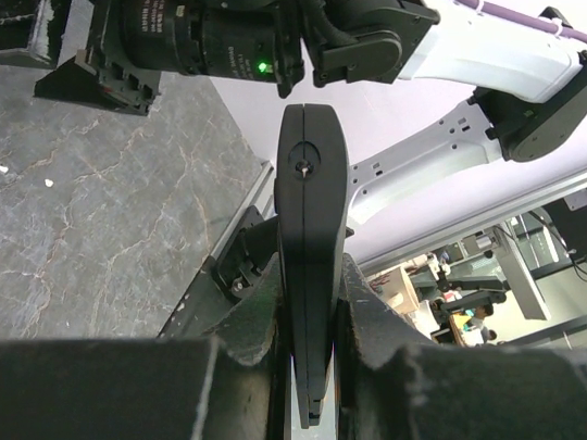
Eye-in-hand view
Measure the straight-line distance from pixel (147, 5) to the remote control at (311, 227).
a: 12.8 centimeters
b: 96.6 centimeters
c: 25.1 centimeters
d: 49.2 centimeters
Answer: c
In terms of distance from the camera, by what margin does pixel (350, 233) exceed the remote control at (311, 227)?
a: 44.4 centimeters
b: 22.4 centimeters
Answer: a
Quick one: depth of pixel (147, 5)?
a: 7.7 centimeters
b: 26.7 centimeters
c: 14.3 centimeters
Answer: b
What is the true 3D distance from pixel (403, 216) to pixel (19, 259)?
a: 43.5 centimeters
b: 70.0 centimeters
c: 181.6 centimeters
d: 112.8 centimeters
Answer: b
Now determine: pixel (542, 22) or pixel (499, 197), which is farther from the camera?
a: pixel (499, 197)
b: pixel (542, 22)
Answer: a
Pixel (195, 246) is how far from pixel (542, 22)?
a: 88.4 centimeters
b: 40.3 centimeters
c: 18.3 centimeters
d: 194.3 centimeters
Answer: b
